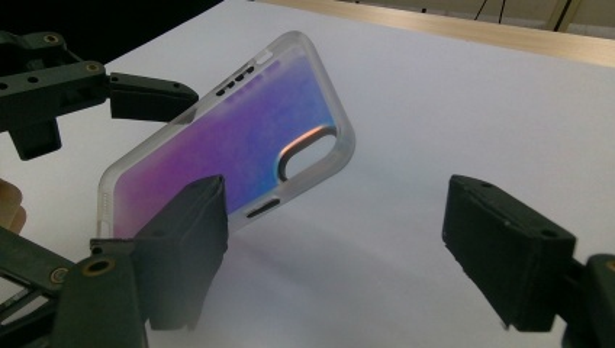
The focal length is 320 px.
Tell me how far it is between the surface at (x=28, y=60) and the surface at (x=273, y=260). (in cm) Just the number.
15.8

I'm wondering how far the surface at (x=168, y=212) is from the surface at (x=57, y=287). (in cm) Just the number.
5.3

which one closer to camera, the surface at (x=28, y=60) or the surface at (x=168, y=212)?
surface at (x=168, y=212)

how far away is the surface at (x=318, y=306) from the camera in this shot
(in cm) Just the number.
17.8

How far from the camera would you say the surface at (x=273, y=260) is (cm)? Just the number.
20.1

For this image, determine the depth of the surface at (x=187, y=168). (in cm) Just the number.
15.8

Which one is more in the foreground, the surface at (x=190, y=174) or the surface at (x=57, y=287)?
surface at (x=57, y=287)

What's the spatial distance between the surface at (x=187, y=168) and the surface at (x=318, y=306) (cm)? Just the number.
10.4

